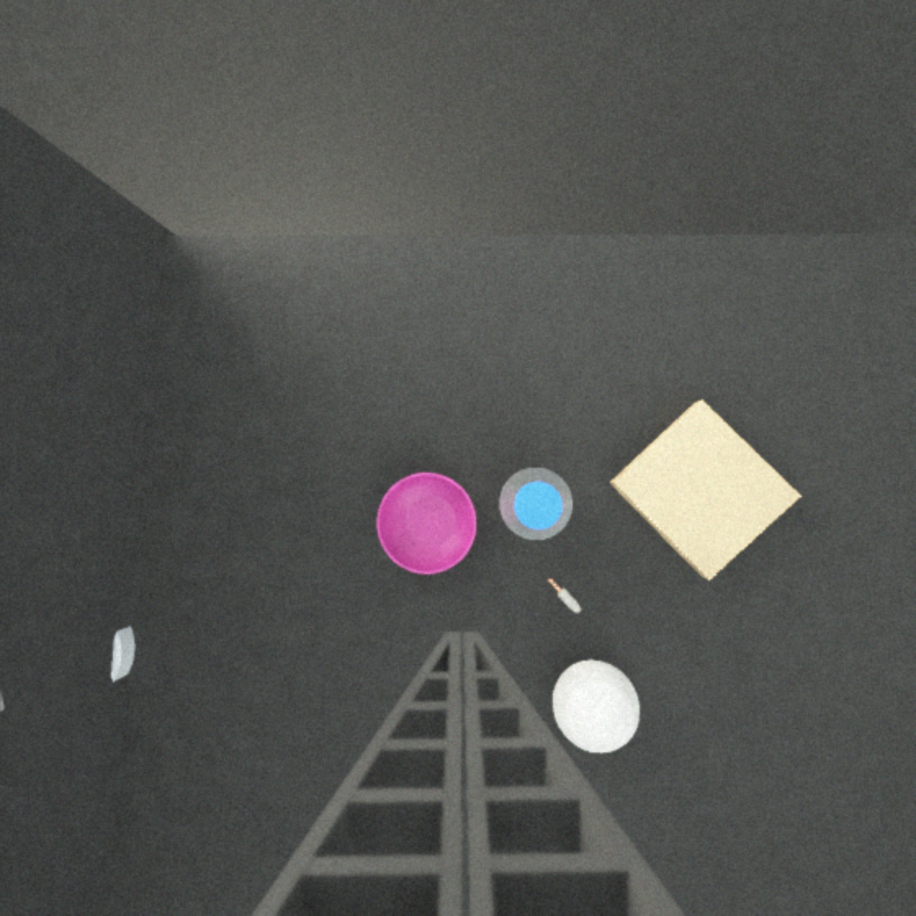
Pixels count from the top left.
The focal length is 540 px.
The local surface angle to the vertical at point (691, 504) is 90 degrees.
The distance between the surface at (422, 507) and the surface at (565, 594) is 144 mm.
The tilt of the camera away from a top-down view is 7 degrees.
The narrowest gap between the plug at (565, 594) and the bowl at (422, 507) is 75 mm.
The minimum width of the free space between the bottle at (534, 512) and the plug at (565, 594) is 43 mm.
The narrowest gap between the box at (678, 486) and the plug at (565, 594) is 91 mm.
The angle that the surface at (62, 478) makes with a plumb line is 0 degrees.
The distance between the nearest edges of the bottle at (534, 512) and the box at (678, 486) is 43 mm.
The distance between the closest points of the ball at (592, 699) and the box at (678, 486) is 103 mm.
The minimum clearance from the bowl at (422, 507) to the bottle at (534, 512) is 23 mm.
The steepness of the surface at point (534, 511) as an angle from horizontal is 0 degrees.
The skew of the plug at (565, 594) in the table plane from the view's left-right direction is 48 degrees.
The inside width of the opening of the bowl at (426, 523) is 81 mm.
